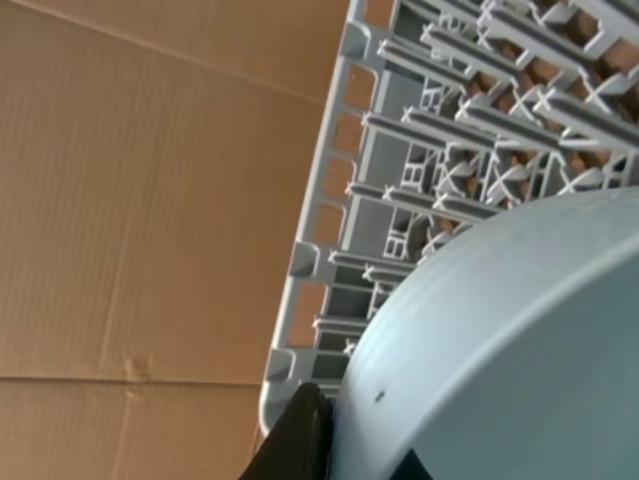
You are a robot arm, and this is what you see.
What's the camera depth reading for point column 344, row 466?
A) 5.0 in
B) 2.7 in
B
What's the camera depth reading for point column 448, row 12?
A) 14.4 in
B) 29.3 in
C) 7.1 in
A
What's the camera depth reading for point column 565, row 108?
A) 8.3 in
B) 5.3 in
A
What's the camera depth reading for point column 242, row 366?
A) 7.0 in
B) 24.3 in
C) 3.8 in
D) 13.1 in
B
